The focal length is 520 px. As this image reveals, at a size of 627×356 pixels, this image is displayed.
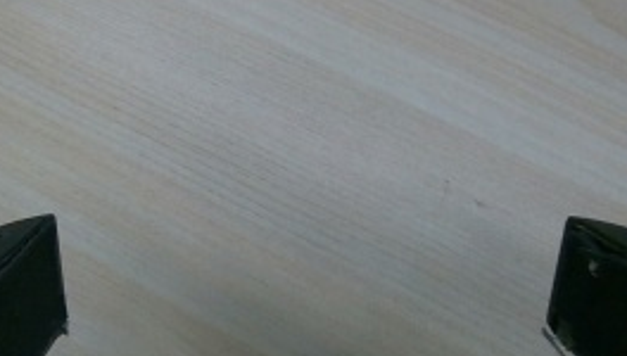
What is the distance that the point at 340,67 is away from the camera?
155mm

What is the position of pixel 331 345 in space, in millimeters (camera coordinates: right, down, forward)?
(4, 42, 129)

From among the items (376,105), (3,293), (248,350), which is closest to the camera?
(3,293)

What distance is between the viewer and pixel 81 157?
14.1 centimetres

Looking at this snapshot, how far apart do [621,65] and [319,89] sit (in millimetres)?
88

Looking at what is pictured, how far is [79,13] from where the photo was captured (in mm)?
156

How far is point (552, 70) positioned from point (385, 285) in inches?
3.21

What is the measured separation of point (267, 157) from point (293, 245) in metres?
0.026

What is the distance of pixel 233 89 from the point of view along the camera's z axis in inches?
5.93

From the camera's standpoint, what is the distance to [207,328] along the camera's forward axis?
128mm

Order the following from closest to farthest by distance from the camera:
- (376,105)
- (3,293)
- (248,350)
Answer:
(3,293)
(248,350)
(376,105)

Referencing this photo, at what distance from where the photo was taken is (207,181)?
141 mm

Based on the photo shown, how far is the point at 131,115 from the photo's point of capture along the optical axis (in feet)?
0.478

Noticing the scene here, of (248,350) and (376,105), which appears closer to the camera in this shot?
(248,350)

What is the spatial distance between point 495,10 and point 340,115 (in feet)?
0.194

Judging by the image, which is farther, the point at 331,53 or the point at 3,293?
the point at 331,53

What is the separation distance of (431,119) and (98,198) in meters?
0.096

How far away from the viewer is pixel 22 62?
5.87 inches

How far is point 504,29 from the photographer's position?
0.163 metres

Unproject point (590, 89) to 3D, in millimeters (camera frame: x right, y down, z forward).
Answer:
(79, -25, 158)

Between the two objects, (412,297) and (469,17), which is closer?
(412,297)

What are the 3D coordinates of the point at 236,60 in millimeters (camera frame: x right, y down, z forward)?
(-23, -35, 154)

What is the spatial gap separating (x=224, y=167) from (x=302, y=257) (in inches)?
1.30
